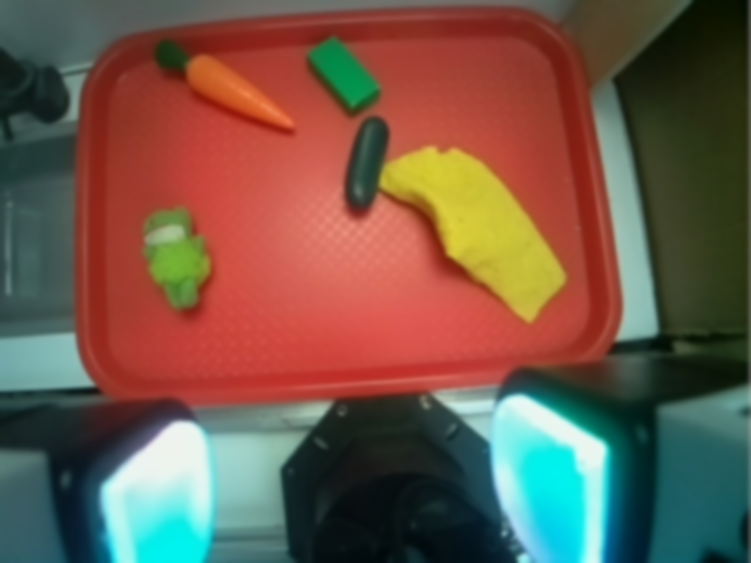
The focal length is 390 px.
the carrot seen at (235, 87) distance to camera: 28.6 cm
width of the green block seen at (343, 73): 3.3 cm
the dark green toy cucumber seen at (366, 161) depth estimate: 27.5 cm
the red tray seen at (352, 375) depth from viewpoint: 27.5 cm
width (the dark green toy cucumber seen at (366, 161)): 2.5 cm
